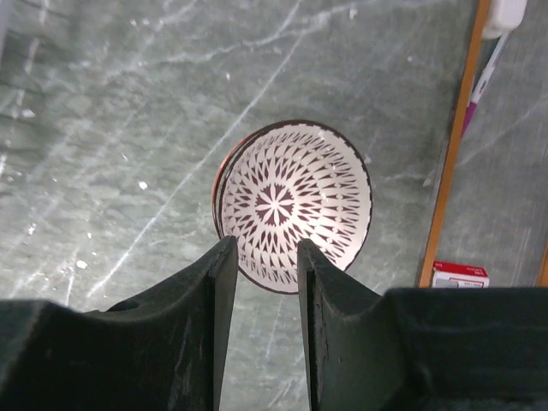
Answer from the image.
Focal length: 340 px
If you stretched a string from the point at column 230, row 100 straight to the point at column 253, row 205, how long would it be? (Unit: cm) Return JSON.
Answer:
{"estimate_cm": 12.5}
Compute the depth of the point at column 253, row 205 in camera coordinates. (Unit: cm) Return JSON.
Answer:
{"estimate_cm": 25.5}
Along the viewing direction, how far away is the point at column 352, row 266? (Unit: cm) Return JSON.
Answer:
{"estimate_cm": 37.2}
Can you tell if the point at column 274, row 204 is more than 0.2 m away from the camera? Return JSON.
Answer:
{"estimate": true}
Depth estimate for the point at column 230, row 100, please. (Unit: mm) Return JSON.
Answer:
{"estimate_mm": 323}
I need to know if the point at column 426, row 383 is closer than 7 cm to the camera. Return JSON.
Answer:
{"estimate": true}
